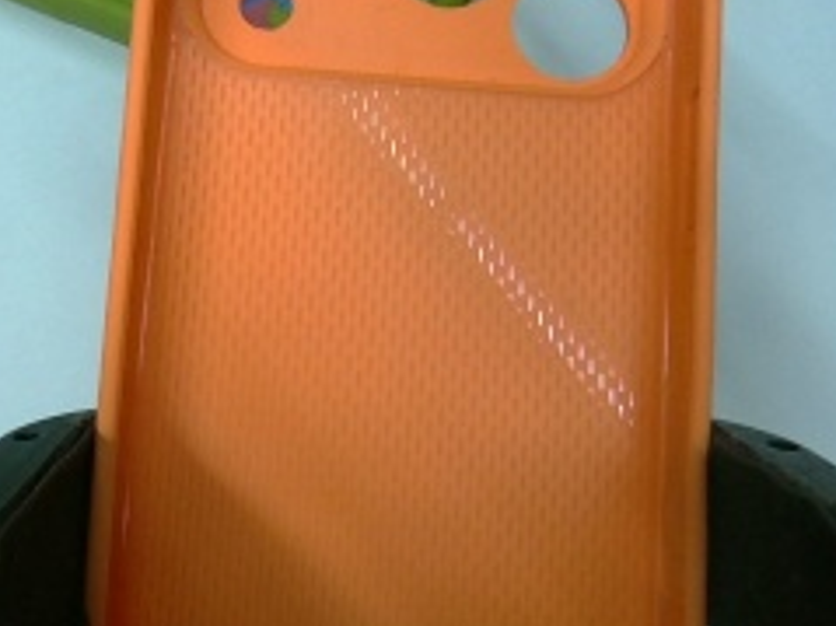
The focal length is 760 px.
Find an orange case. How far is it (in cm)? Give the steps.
Position in the image: (400, 582)
Edges: (102, 390), (703, 406)
Span in the image = sqrt((703 - 102)^2 + (406 - 390)^2) = 601 px
Real span: about 6.6 cm
Depth = focal length * real span / span in the image = 760 * 6.6 / 601 = 8.3 cm
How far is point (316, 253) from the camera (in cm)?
8.9
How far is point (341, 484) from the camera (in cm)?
8.7
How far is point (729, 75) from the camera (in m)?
0.17
